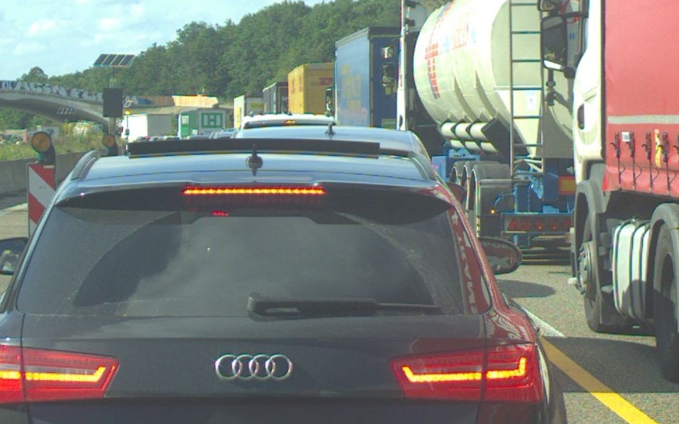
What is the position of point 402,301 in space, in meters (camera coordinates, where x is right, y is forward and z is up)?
(0.17, 6.64, -0.24)

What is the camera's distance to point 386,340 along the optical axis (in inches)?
254

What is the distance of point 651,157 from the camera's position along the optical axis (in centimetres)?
1610

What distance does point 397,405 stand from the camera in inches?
255

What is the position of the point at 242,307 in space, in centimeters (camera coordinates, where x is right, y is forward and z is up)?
(-26, 650, -25)

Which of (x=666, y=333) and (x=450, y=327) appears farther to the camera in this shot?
(x=666, y=333)

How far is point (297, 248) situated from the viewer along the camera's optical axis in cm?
656

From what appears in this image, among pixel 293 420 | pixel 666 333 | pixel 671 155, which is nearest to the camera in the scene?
pixel 293 420

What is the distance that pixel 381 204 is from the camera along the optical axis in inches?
269

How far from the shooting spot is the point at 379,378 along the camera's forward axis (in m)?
6.41

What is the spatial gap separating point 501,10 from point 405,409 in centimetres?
2231

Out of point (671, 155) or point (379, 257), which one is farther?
point (671, 155)

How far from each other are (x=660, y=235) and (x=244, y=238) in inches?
386

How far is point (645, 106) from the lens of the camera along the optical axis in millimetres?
16084

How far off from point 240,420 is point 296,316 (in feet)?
1.07

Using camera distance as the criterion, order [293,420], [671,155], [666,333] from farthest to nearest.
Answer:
[666,333] → [671,155] → [293,420]

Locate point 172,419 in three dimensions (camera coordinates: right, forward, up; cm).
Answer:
(-44, 644, -54)

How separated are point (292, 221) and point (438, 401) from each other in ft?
2.58

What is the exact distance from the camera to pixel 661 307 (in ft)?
52.1

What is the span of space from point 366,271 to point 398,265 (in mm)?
169

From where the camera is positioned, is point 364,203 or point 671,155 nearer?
point 364,203

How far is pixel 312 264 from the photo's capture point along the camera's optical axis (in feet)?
21.3

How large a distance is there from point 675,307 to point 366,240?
9.10 meters
